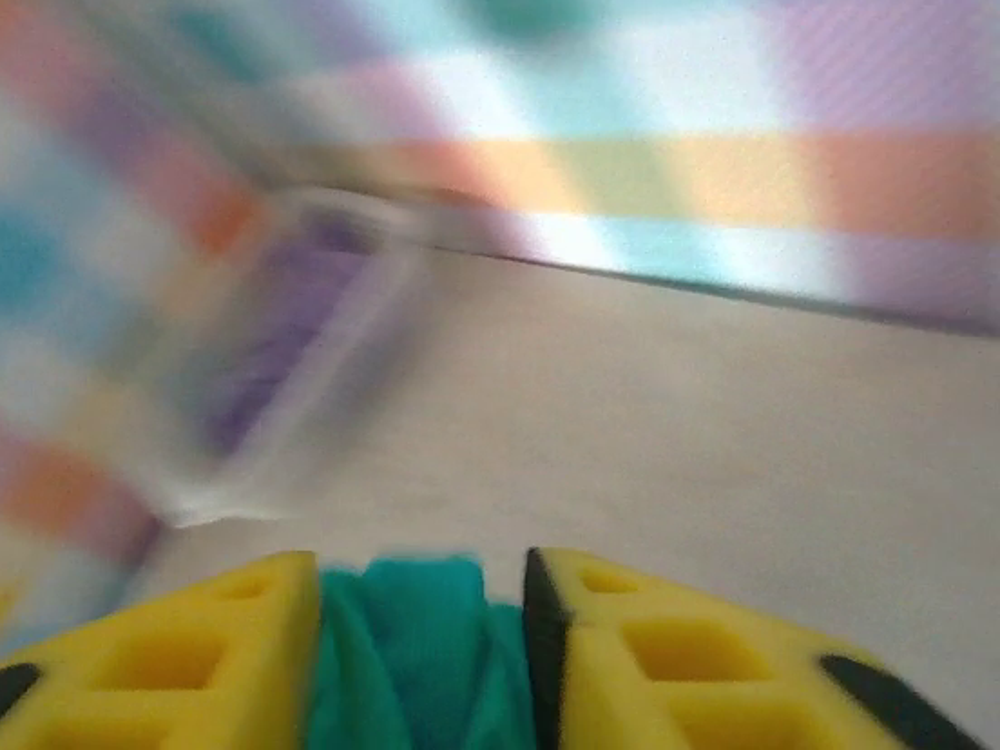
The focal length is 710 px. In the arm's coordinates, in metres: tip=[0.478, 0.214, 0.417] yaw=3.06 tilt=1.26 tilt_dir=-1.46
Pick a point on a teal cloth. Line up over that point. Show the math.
Teal cloth: pixel (423, 660)
Spot straight below the gripper: (423, 586)
Gap right in the image ≈ 0.000 m
Gap up in the image ≈ -0.010 m
Image right, in the arm's axes = (cos(yaw), sin(yaw)) = (cos(3.06), sin(3.06)) = (-0.997, 0.082)
Image up, in the arm's axes = (-sin(yaw), cos(yaw)) = (-0.082, -0.997)
Move = gap right × image right + gap up × image up = 0.000 × (-0.997, 0.082) + (-0.010) × (-0.082, -0.997) = (0.001, 0.010) m
Goal = tip + move = (0.478, 0.214) + (0.001, 0.010) = (0.479, 0.224) m
Distance to move = √(0.001² + 0.010²) = 0.010 m
Lined up before moving (within 0.02 m)? 0.010 < 0.02, so yes
